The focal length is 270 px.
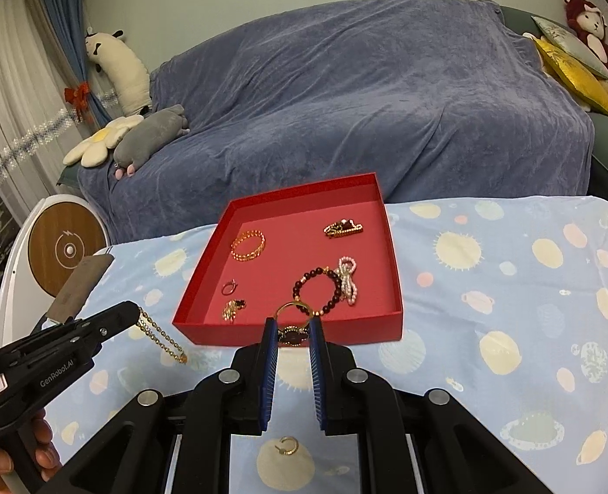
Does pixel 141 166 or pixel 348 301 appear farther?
pixel 141 166

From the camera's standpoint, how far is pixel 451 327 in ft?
0.754

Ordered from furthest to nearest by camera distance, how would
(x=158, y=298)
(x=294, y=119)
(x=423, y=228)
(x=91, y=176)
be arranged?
1. (x=91, y=176)
2. (x=294, y=119)
3. (x=158, y=298)
4. (x=423, y=228)

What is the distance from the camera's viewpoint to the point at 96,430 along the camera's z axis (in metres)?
0.209

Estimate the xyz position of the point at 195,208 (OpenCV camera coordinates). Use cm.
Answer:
(-41.2, -14.9, 95.8)

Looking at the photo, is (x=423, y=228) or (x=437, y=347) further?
(x=423, y=228)

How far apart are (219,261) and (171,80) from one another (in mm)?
1472

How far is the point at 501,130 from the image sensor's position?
23.57 inches

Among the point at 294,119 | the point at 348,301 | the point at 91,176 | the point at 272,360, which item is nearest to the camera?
the point at 272,360

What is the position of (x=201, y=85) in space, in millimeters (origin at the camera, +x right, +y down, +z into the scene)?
(-549, -894, 1206)

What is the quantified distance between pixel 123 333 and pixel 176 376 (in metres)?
0.144

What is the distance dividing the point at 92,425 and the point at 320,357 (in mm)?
374

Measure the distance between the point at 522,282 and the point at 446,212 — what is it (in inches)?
6.20

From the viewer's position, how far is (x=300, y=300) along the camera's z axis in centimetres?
30.5

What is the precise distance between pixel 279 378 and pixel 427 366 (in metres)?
0.143

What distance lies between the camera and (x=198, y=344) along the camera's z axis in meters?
0.289

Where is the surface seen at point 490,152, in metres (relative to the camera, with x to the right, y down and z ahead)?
(0.569, -0.290, 0.634)

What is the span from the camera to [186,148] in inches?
37.87

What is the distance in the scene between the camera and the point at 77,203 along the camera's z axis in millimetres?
911

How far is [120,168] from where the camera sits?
103.8cm

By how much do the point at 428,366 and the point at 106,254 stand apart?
26.16 inches

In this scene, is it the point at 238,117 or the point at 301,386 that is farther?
the point at 238,117

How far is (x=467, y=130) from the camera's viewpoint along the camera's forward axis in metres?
0.635
